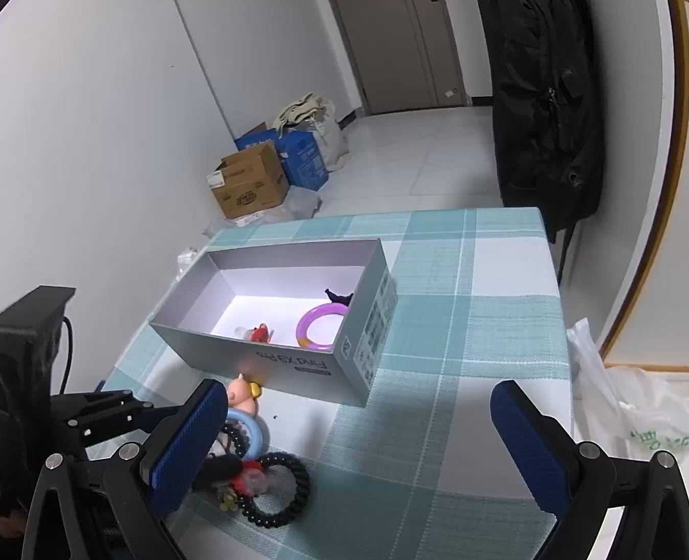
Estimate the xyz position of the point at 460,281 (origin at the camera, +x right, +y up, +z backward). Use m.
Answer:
(0.094, -0.001, -0.244)

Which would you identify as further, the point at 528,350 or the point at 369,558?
the point at 528,350

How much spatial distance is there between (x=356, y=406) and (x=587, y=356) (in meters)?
0.348

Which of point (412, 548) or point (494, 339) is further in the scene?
point (494, 339)

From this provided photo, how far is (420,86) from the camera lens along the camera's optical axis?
6.703 ft

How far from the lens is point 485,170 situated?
1210 mm

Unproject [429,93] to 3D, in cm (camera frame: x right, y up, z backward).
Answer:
(62.8, 143.7, -205.8)

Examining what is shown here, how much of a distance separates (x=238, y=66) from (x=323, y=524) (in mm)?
1692

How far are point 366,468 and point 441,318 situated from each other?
4.69 inches

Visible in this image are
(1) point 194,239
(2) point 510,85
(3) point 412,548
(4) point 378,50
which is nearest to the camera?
(3) point 412,548

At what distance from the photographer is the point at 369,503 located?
14.2 centimetres

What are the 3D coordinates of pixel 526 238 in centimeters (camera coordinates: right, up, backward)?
(16.6, 3.9, -25.3)

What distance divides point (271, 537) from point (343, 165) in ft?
5.561

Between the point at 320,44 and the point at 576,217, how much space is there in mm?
2227

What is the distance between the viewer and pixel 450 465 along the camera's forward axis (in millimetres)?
144

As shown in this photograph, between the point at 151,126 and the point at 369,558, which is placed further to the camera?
the point at 151,126

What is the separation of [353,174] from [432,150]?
1.431 ft

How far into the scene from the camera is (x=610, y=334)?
0.335m

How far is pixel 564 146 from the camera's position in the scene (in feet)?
1.014

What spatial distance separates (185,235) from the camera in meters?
1.128

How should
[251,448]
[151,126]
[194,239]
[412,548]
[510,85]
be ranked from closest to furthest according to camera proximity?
[412,548]
[251,448]
[510,85]
[151,126]
[194,239]

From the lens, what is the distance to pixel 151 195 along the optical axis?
96.8cm

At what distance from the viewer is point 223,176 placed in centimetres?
111.1
